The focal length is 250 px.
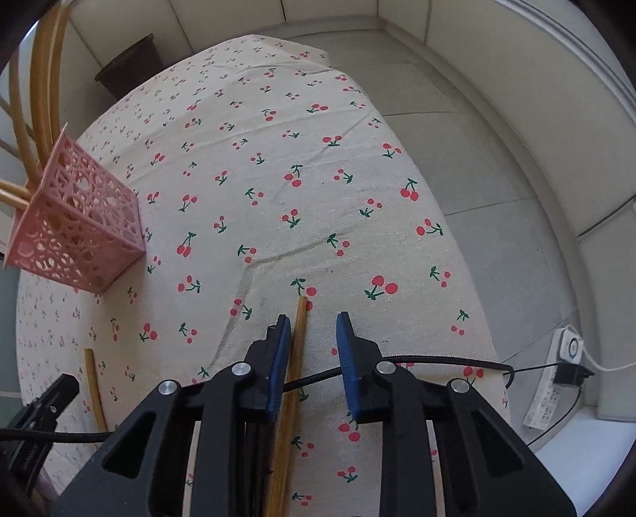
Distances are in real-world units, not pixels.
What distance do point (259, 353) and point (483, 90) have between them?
73.3 centimetres

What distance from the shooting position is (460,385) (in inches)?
2.41

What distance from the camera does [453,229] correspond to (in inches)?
15.69

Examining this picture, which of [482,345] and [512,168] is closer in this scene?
[482,345]

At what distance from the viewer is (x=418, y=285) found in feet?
0.41

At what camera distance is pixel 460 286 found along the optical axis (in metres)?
0.12

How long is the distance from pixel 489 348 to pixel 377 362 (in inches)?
3.41

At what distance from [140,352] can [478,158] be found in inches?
26.19

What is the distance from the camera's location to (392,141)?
6.17 inches

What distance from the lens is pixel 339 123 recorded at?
16.5 cm

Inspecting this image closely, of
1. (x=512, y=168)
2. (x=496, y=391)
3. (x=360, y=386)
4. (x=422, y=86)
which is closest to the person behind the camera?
(x=360, y=386)

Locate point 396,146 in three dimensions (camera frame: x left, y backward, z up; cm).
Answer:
(-6.0, -15.5, 8.4)

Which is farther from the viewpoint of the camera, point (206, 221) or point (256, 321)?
point (206, 221)

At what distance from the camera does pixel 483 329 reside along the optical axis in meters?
0.11

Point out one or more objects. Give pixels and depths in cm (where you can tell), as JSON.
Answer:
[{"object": "dark bin", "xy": [131, 60]}, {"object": "power strip", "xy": [545, 399]}, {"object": "grey tiled floor", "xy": [497, 191], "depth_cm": 41.1}, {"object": "black cable", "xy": [417, 360]}]

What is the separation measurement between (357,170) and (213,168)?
105mm

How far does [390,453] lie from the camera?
0.149ft

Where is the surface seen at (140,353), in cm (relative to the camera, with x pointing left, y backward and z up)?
(11.9, -12.8, -6.2)
